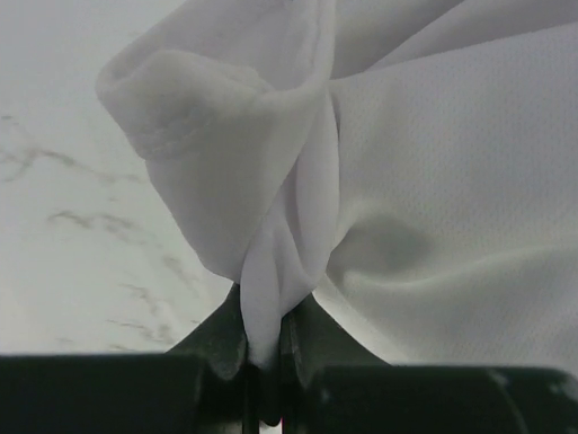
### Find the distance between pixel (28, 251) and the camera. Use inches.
7.8 in.

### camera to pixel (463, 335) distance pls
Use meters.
0.149 m.

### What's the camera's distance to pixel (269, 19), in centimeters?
12.5 cm.

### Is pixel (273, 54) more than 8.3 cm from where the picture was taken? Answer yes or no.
Yes.

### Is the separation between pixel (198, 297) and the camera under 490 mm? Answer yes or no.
Yes.

